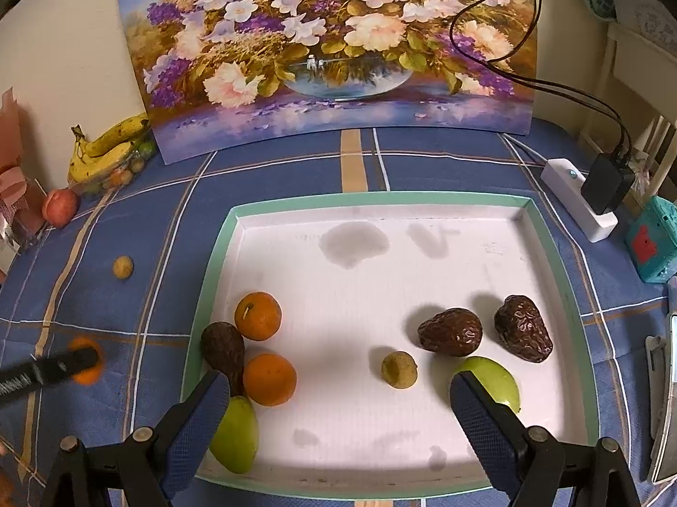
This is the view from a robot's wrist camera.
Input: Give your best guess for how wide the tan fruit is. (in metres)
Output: 0.024 m
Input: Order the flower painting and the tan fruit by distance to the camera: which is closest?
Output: The tan fruit
